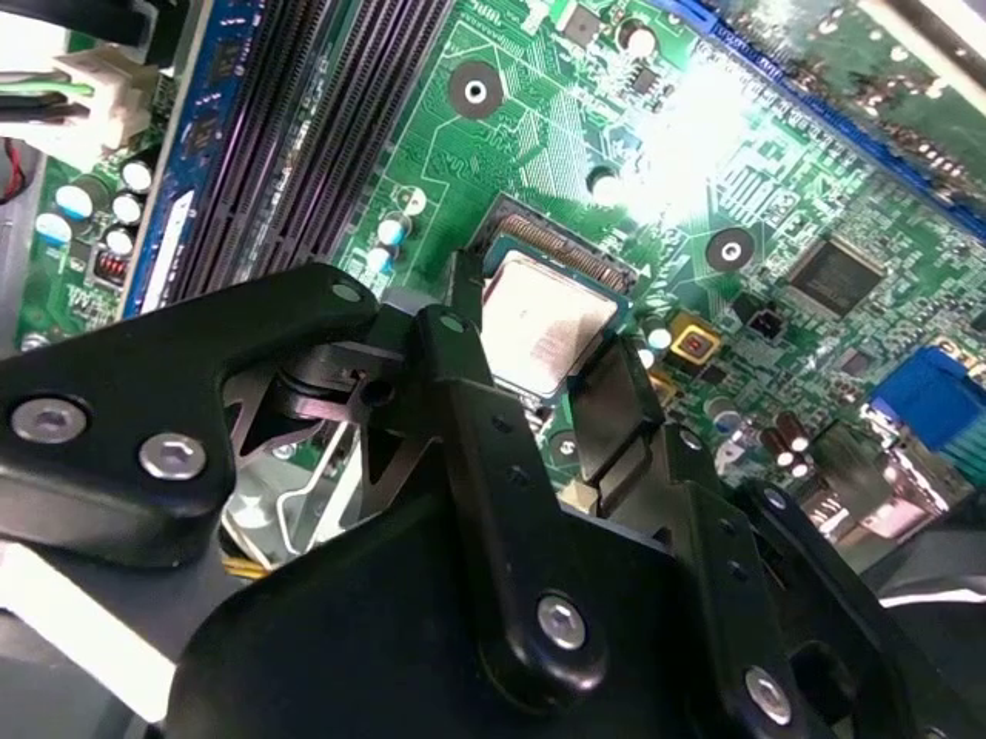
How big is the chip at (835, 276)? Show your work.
Physical size ≈ 1.6 cm
Edges: (815, 305), (853, 251)
Size in the image = √((853 - 815)² + (305 - 251)²) = 66 px
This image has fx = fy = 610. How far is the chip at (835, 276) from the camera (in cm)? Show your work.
Distance from the camera = focal length · physical size / size in the image = 610 · 1.6 / 66 = 14.8 cm
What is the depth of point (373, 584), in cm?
6.4
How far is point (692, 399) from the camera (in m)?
0.181
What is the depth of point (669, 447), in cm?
11.7
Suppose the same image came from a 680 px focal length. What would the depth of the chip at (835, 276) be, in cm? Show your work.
Distance from the camera = focal length · physical size / size in the image = 680 · 1.6 / 66 = 16.5 cm
